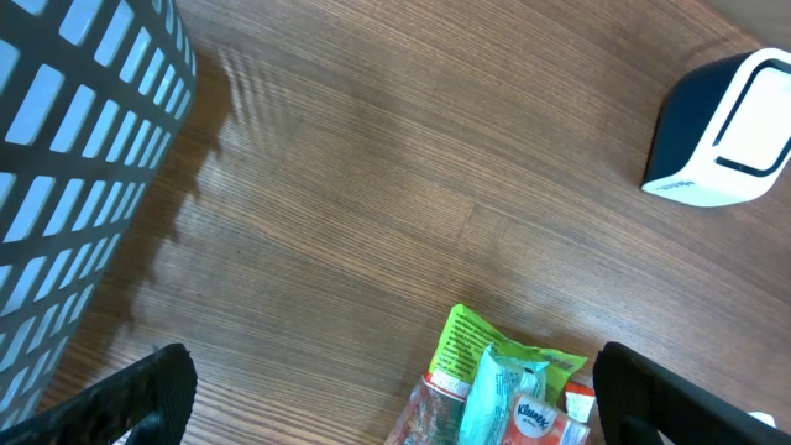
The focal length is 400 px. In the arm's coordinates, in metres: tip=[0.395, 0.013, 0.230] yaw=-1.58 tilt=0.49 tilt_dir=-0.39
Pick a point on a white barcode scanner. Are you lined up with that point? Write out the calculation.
White barcode scanner: at (721, 148)
Spot straight below the gripper: (337, 261)
Error right in the image ≈ 0.307 m
Error up in the image ≈ 0.098 m
Image right, in the arm's axes = (cos(yaw), sin(yaw)) = (cos(-1.58), sin(-1.58)) = (-0.009, -1.000)
Image up, in the arm's axes = (-sin(yaw), cos(yaw)) = (1.000, -0.009)
Move = error right · image right + error up · image up = 0.307 · (-0.009, -1.000) + 0.098 · (1.000, -0.009) = (0.095, -0.308) m
Goal = tip + move = (0.395, 0.013) + (0.095, -0.308) = (0.490, -0.295) m
Distance to move = √(0.095² + (-0.308)²) = 0.322 m
Lined up (within 0.02 m)? 0.322 ≥ 0.02, so no
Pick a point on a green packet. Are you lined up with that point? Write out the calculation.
Green packet: at (467, 335)
Spot straight below the gripper: (337, 261)
Error right in the image ≈ 0.107 m
Error up in the image ≈ -0.060 m
Image right, in the arm's axes = (cos(yaw), sin(yaw)) = (cos(-1.58), sin(-1.58)) = (-0.009, -1.000)
Image up, in the arm's axes = (-sin(yaw), cos(yaw)) = (1.000, -0.009)
Move = error right · image right + error up · image up = 0.107 · (-0.009, -1.000) + (-0.060) · (1.000, -0.009) = (-0.061, -0.106) m
Goal = tip + move = (0.395, 0.013) + (-0.061, -0.106) = (0.334, -0.093) m
Distance to move = √((-0.061)² + (-0.106)²) = 0.122 m
Lined up (within 0.02 m)? 0.122 ≥ 0.02, so no
